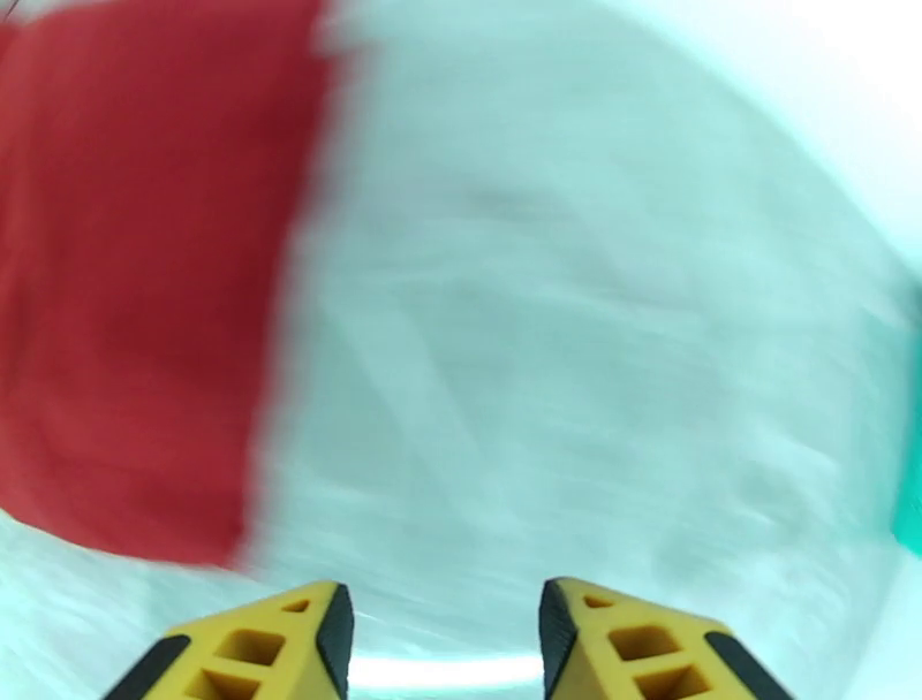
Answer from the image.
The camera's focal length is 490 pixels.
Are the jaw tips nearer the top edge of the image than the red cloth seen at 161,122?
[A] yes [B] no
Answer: [B]
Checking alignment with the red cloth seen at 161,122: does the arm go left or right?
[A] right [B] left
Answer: [B]
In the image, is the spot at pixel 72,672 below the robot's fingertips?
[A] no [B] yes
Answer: [B]
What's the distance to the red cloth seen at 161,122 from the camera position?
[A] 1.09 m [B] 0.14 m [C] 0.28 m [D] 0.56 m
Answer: [B]
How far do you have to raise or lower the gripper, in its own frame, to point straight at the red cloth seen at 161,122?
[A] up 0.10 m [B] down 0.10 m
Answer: [A]
